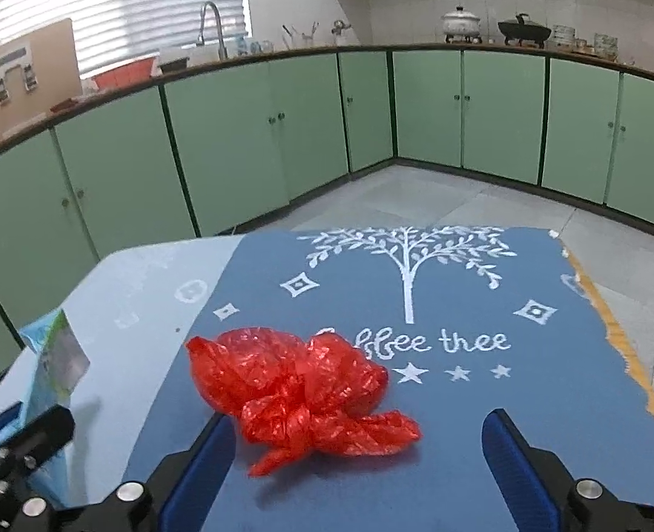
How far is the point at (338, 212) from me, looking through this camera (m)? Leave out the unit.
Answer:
1.749
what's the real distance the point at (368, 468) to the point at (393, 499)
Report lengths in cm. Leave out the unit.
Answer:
2.2
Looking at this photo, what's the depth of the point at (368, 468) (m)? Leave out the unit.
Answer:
0.165
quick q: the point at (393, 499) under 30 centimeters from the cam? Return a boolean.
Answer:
true
